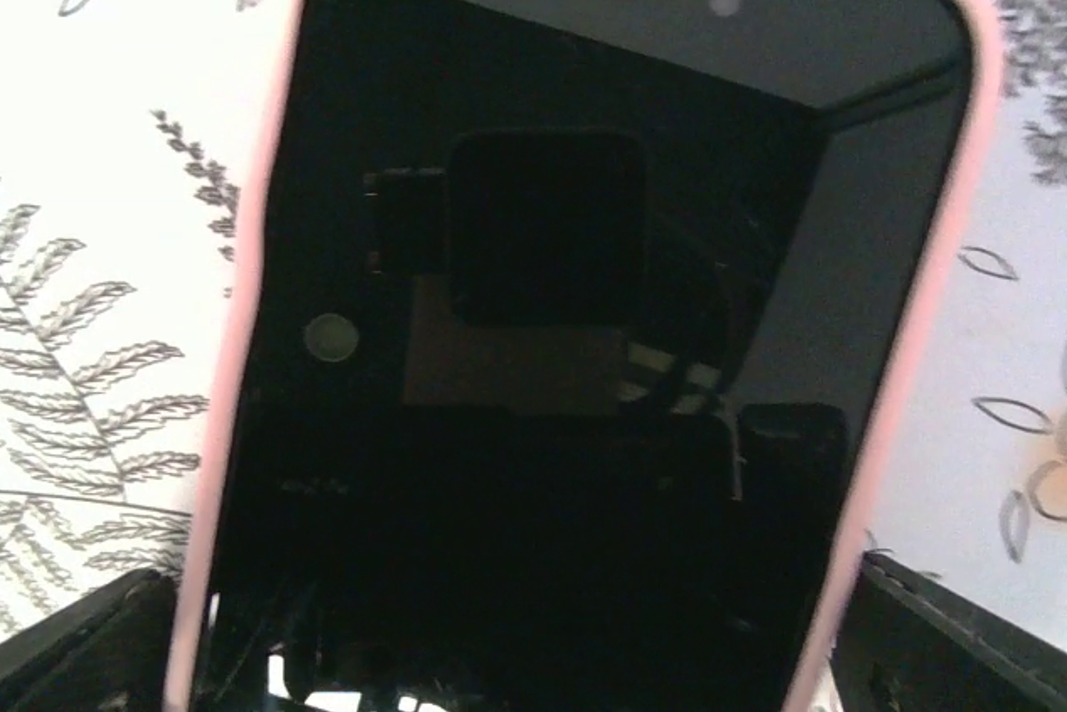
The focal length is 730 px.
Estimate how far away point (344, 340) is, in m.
0.088
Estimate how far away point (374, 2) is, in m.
0.083
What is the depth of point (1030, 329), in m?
0.090
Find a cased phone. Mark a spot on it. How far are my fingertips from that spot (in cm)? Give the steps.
Where the fingertips would meet: at (510, 603), depth ≈ 9.5 cm
Cased phone: at (569, 357), depth ≈ 8.8 cm
Forward = object depth - fingertip depth = 8.8 - 9.5 = -0.7 cm
Right of the fingertips ≈ 0.7 cm
Down from the fingertips ≈ -3.3 cm
Straight-line distance = √(forward² + right² + down²) = √((-0.7)² + 0.7² + (-3.3)²) = 3.4 cm
